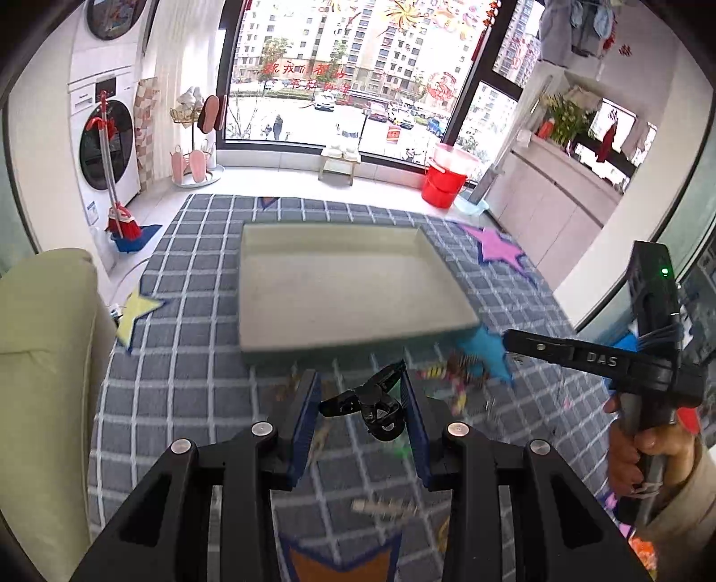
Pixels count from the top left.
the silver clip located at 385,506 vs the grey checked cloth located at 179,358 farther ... grey checked cloth
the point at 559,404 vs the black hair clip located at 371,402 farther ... point at 559,404
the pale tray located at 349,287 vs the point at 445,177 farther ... point at 445,177
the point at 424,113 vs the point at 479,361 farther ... point at 424,113
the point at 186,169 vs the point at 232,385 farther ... point at 186,169
